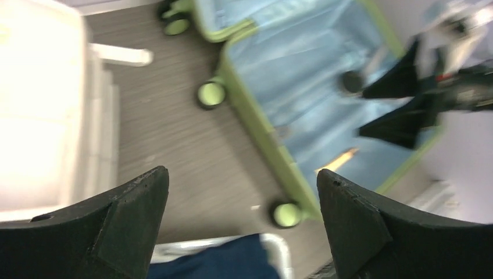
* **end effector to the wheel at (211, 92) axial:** 323mm
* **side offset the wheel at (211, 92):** 69mm left
